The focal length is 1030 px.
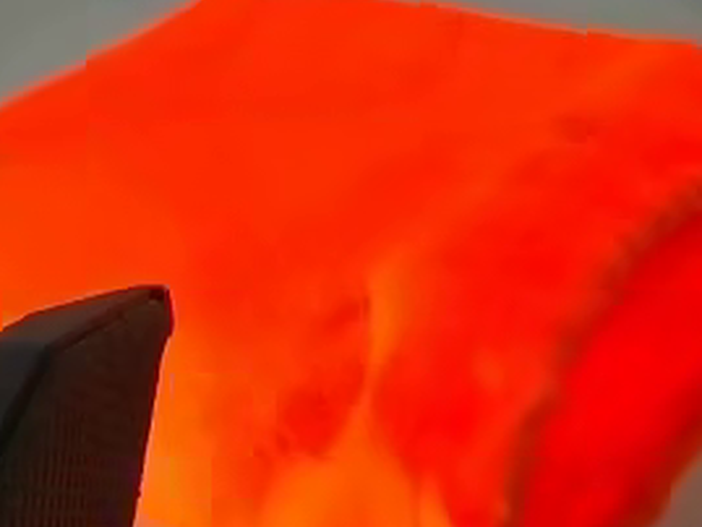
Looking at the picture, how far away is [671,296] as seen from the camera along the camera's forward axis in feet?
0.499

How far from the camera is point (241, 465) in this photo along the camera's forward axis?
0.152 m

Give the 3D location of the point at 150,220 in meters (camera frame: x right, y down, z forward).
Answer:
(-0.040, -0.009, 0.207)

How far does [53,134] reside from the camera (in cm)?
24.8

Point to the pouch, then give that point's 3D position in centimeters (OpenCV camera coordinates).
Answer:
(371, 275), at (0.3, 0.2, 16.5)

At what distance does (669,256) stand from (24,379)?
0.106m

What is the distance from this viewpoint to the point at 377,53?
24.2 centimetres

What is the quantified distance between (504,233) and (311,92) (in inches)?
3.64

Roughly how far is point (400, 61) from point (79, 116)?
7.9 cm

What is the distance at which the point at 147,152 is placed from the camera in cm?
23.1

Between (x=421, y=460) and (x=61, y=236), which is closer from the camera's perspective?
(x=421, y=460)

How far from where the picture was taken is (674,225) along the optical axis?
154mm

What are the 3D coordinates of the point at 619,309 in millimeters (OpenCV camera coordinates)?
(38, 7, 146)

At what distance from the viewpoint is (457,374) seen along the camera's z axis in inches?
5.42

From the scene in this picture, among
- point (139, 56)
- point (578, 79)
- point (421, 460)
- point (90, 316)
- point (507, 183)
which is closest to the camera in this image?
point (90, 316)

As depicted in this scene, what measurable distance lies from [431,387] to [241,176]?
0.291 feet

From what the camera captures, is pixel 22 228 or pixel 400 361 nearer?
pixel 400 361

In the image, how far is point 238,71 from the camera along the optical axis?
25.2 cm
